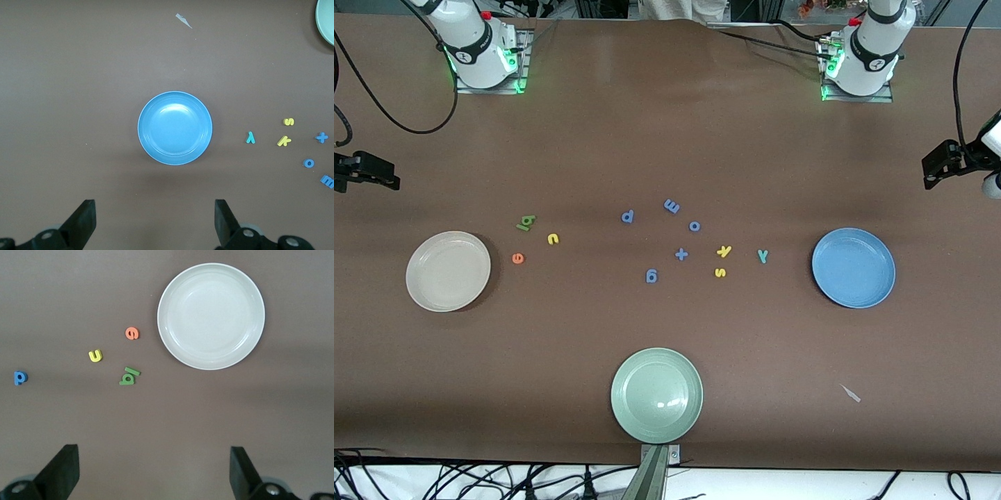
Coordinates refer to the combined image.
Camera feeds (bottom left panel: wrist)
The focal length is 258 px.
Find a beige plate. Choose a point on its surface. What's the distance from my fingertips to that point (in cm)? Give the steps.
Where the fingertips would meet: pixel (156, 452), depth ≈ 16.4 cm
Beige plate: pixel (211, 316), depth ≈ 49.5 cm
Ahead = object depth − fingertip depth = 49.5 − 16.4 = 33.1 cm
Right of the fingertips ≈ 8.4 cm
Down from the fingertips ≈ -14.0 cm
Distance = √(ahead² + right² + down²) = √(33.1² + 8.4² + (-14.0)²) = 36.9 cm
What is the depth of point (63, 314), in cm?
52.7
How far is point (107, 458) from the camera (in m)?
0.61
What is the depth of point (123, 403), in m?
0.57
